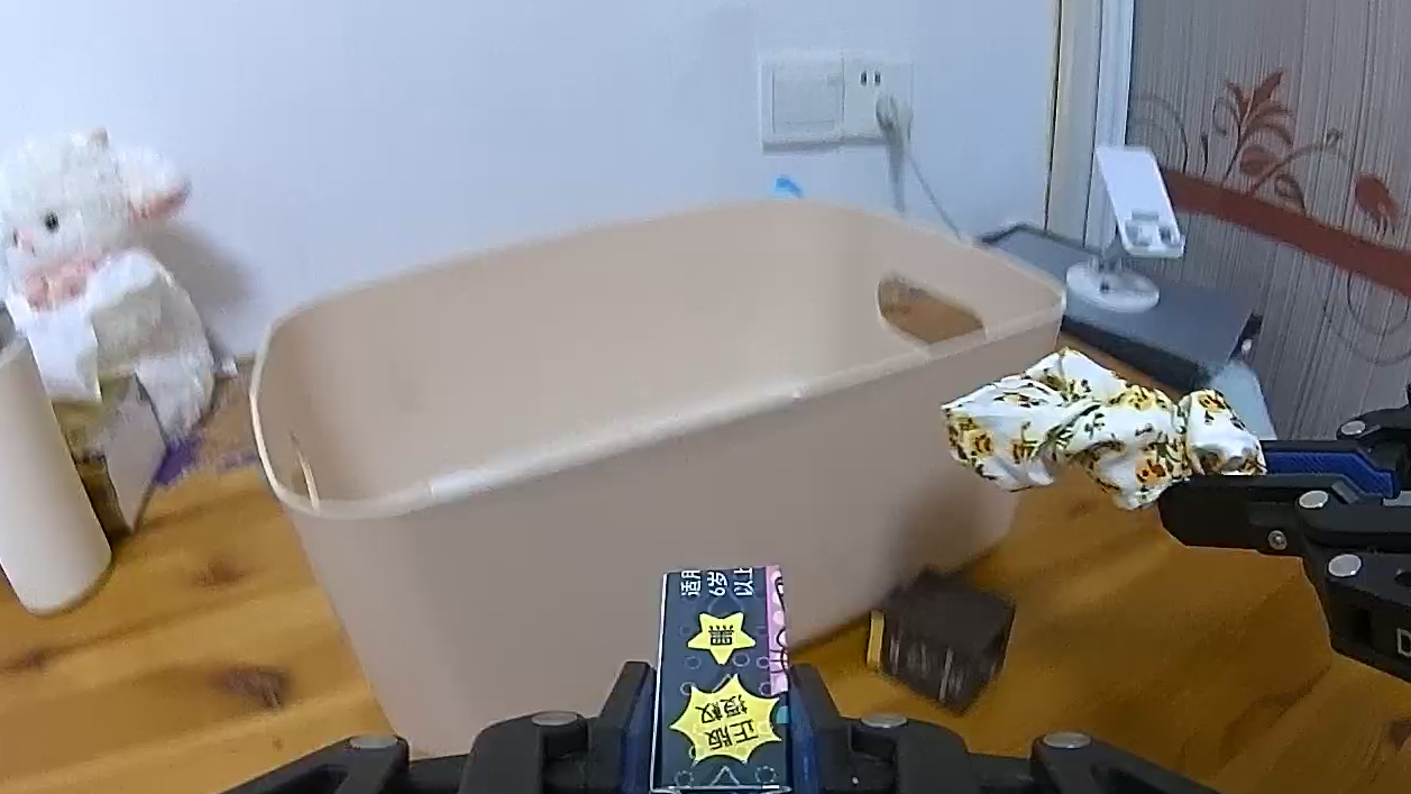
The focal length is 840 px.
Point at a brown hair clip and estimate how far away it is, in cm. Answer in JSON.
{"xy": [946, 648], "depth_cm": 27.5}
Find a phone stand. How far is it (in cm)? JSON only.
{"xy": [1132, 233], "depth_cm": 67.1}
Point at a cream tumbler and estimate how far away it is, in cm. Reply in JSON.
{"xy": [15, 468], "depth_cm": 29.7}
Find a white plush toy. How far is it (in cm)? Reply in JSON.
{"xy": [93, 266], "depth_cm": 42.0}
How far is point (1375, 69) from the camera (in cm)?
54.5
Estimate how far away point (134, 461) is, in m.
0.413
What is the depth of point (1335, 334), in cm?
69.2
